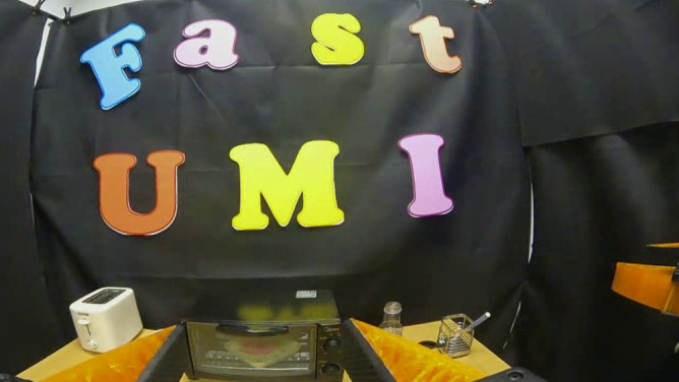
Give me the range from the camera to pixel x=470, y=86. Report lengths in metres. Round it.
1.05
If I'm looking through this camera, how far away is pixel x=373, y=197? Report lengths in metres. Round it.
1.00
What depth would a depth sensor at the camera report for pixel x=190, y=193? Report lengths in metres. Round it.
0.90
